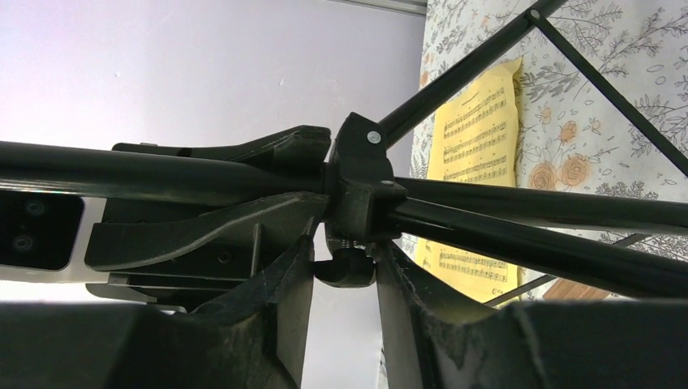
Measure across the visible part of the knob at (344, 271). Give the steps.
True size ≈ 1.6 cm
Opposite edges: (344, 248), (344, 288)
Size in pixels = 288 − 248 = 40 px
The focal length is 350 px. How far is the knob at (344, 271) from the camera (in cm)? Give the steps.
Distance = focal length × true size ÷ size in pixels = 350 × 1.6 ÷ 40 = 14.0 cm
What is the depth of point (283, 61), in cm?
70.2
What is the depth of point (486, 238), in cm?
13.2
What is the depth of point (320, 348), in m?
0.787
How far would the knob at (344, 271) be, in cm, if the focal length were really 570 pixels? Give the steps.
Distance = focal length × true size ÷ size in pixels = 570 × 1.6 ÷ 40 = 22.8 cm
